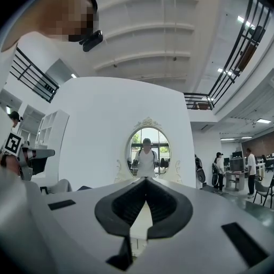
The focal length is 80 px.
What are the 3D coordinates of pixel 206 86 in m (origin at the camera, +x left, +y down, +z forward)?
(-3.900, -2.958, 3.208)

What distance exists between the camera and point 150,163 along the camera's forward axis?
0.775 meters

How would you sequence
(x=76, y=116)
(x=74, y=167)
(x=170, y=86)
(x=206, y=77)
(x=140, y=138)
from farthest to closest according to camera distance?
(x=170, y=86)
(x=206, y=77)
(x=76, y=116)
(x=74, y=167)
(x=140, y=138)

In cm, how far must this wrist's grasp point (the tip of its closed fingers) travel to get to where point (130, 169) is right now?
74.7

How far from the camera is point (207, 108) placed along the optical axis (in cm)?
241.1

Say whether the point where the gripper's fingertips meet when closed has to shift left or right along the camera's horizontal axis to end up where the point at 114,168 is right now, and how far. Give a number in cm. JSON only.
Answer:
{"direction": "left", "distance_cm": 25.1}

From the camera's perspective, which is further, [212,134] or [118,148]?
[212,134]

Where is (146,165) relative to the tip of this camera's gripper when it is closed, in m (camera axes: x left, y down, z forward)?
(-0.093, 0.235, 0.673)

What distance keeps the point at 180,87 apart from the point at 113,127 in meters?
5.769

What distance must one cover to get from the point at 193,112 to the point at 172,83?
11.152ft

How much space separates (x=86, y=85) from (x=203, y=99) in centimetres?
404.4

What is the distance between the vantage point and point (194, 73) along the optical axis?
9.644ft

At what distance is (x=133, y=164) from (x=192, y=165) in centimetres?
59.2

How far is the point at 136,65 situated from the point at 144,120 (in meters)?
4.711

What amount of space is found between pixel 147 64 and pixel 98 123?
463.4 centimetres

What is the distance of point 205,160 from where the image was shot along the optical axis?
2.905 metres

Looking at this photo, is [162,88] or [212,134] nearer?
[162,88]

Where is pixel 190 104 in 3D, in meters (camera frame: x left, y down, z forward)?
(-2.045, -1.286, 2.584)

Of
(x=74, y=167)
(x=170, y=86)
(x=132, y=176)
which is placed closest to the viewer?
(x=132, y=176)

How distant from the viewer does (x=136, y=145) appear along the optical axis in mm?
858

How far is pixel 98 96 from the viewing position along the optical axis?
122.9 centimetres

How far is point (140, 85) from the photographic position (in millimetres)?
1094

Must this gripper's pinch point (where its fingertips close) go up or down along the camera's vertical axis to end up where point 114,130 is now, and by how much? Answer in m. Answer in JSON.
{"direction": "up", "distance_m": 0.126}

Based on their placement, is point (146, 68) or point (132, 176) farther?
point (146, 68)

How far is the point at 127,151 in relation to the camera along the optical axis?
0.855 meters

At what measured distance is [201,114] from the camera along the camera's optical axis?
86.47 inches

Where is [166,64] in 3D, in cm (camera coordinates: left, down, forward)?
(-149.9, -396.0, 328.3)
